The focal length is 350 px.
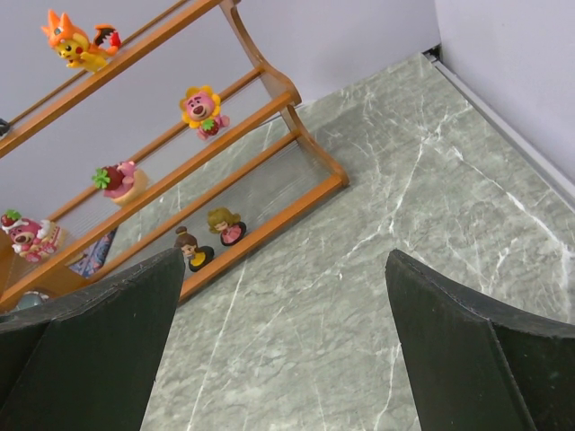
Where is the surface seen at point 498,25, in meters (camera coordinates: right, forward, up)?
(0.269, 0.461, 0.249)

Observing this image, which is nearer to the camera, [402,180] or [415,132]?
[402,180]

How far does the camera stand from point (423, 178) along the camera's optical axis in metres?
0.484

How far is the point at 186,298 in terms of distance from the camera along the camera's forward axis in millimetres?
539

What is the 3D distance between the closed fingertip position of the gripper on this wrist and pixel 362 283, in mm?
297

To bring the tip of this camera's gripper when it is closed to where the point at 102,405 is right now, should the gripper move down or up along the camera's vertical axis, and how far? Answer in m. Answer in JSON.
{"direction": "down", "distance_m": 0.031}

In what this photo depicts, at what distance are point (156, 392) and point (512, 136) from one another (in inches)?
22.75

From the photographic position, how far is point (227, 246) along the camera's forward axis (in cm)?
54.3

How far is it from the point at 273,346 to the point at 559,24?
46.4 cm

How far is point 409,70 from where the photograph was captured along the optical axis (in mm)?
656

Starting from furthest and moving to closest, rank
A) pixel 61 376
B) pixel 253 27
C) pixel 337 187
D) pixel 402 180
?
pixel 253 27, pixel 337 187, pixel 402 180, pixel 61 376

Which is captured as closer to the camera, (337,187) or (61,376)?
(61,376)

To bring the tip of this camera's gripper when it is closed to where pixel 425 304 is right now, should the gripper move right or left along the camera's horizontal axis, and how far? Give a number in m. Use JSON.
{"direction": "right", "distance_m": 0.043}

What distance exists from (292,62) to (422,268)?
0.645m

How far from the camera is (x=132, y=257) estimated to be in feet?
2.087

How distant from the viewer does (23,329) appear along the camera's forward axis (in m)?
0.066

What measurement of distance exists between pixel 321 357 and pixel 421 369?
12.08 inches

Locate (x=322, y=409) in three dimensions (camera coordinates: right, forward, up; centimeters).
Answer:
(2.8, 35.7, -20.0)

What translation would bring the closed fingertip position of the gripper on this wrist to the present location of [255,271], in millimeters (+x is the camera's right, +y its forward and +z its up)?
(-51, 362, -65)

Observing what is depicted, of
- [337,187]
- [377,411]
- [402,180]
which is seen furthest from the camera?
[337,187]

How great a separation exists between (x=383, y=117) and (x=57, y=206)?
0.783 m

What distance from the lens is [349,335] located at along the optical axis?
0.393m

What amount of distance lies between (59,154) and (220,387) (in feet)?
2.058

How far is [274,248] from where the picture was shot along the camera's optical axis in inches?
20.62

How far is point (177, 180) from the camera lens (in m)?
0.460

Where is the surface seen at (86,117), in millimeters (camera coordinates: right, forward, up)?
(-416, 700, 193)
